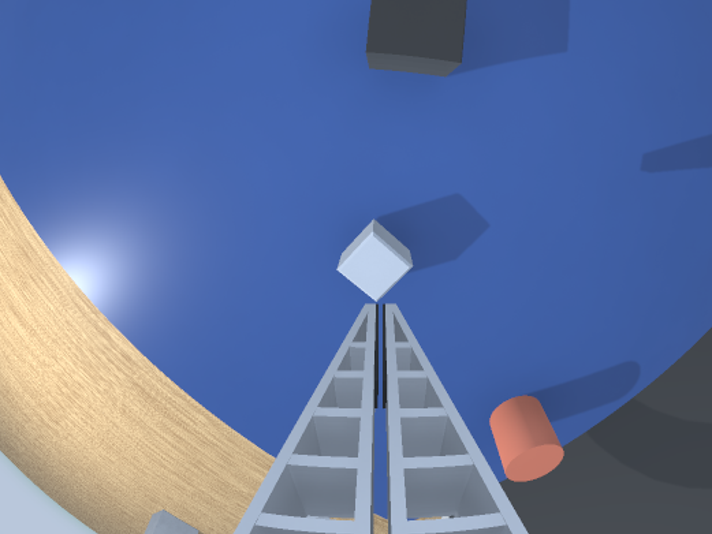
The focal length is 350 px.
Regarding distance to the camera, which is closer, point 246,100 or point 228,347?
point 246,100

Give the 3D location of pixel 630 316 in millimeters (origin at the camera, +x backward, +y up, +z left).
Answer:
(-181, -32, -186)

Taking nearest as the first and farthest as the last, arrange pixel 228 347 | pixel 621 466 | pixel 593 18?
pixel 593 18 → pixel 228 347 → pixel 621 466

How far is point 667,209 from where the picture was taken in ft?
0.499

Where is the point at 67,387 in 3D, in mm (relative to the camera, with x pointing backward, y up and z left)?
(-1202, -550, 1412)

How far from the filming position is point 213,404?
0.759 feet

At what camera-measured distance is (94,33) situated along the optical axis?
0.449 ft

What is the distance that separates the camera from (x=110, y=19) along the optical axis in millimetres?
134

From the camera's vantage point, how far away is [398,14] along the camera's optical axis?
10.5cm

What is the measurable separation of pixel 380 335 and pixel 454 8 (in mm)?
168

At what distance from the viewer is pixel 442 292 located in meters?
0.184

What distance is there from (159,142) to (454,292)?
0.184 meters

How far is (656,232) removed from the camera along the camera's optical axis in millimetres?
158

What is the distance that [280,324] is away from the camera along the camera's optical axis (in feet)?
0.653

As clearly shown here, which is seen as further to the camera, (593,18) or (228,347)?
(228,347)

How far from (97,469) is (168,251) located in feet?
7.780

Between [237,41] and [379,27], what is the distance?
0.262ft
